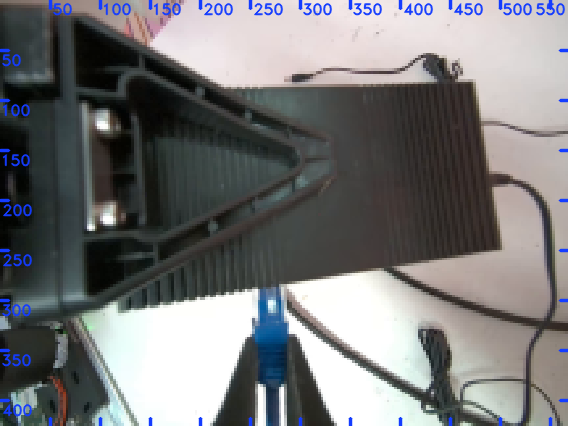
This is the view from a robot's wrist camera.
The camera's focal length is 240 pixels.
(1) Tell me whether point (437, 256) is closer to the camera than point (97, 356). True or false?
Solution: True.
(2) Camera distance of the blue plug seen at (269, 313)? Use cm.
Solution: About 8.9 centimetres.
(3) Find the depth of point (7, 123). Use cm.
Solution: About 5.0 centimetres.
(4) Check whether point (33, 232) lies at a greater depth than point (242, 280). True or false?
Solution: False.
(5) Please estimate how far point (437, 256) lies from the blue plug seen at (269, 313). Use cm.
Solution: About 6.6 centimetres.
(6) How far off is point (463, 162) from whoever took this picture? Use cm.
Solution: About 9.9 centimetres.
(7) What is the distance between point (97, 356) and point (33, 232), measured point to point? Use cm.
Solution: About 33.4 centimetres.
